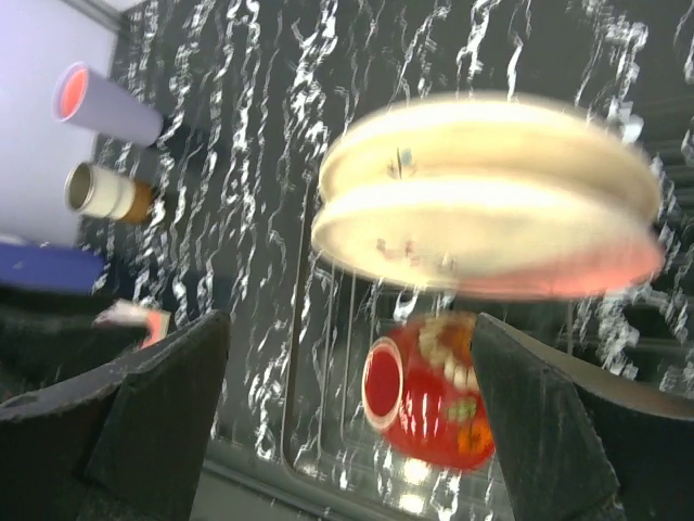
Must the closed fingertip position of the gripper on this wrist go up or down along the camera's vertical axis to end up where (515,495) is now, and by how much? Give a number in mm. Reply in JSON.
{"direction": "down", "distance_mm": 40}

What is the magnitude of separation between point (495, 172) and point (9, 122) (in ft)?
2.720

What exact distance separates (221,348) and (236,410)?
16.08 inches

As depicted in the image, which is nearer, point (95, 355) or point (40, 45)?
point (95, 355)

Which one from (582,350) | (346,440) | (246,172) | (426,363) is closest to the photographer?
(426,363)

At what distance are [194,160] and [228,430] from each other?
38.4 cm

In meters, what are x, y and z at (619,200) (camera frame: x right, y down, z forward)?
(0.133, -0.032, 0.208)

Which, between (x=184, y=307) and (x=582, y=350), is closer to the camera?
(x=582, y=350)

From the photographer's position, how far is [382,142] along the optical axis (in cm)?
23.1

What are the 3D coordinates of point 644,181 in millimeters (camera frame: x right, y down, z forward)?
(146, -41, 209)

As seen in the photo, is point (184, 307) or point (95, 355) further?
point (184, 307)

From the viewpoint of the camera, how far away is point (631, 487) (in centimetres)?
6.4

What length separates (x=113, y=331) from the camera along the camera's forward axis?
290 millimetres

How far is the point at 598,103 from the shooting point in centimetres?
35.6

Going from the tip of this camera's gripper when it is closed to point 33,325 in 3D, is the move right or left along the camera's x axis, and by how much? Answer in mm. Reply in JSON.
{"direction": "left", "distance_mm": 191}

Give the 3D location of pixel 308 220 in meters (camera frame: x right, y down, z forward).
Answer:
(-0.050, -0.052, 0.497)

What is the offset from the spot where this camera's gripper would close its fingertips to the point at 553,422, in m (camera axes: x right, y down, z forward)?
(0.044, 0.013, -0.062)

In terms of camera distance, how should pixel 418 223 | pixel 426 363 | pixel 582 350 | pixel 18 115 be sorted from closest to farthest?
pixel 418 223
pixel 426 363
pixel 582 350
pixel 18 115

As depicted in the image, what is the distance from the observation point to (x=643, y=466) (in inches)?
2.36

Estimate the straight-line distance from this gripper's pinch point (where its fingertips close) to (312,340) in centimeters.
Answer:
32.8

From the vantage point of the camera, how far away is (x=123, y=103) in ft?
2.050

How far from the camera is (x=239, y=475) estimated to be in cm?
49.4

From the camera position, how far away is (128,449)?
0.083 m

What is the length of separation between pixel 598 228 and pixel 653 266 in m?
0.072

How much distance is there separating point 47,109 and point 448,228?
812mm

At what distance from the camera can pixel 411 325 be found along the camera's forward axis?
31.3 centimetres

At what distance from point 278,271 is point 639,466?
1.531ft
